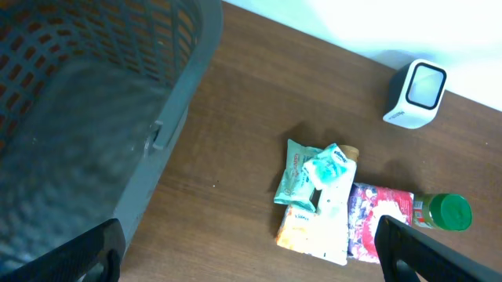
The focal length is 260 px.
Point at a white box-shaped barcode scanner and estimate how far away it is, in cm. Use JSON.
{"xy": [417, 81], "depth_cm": 51.1}
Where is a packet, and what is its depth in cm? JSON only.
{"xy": [295, 190], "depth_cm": 46.0}
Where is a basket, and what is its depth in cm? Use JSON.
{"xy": [105, 59], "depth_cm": 44.1}
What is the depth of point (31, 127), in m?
0.408
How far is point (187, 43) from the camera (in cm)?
30.5
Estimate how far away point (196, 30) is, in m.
0.260
